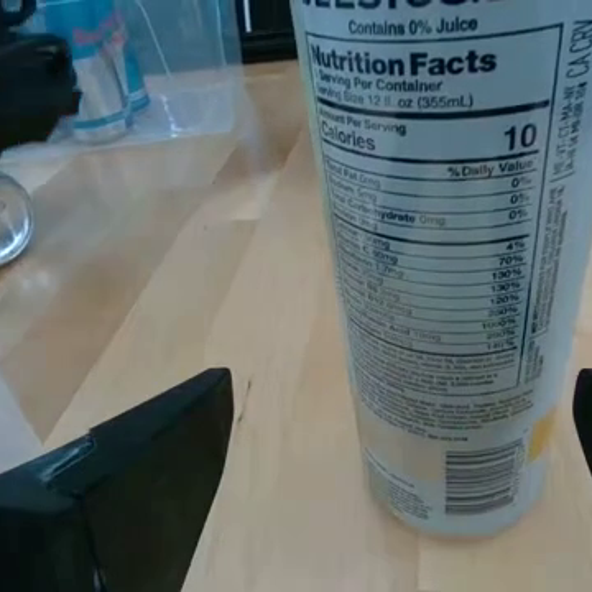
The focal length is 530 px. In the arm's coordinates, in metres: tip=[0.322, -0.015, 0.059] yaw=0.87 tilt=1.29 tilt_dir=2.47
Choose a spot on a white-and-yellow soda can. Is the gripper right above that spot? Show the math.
White-and-yellow soda can: at (449, 282)
Going straight down, the gripper lands at: (402, 568)
Error right in the picture ≈ 0.013 m
Error up in the picture ≈ 0.005 m
Picture right, in the arm's axes = (cos(yaw), sin(yaw)) = (cos(0.87), sin(0.87)) = (0.645, 0.764)
Picture up, in the arm's axes = (-sin(yaw), cos(yaw)) = (-0.764, 0.645)
Move = error right · picture right + error up · picture up = 0.013 · (0.645, 0.764) + 0.005 · (-0.764, 0.645) = (0.005, 0.013) m
Target = tip + move = (0.322, -0.015) + (0.005, 0.013) = (0.327, -0.002) m
Distance to move = √(0.005² + 0.013²) = 0.014 m
Lined up (within 0.02 m)? 0.014 < 0.02, so yes
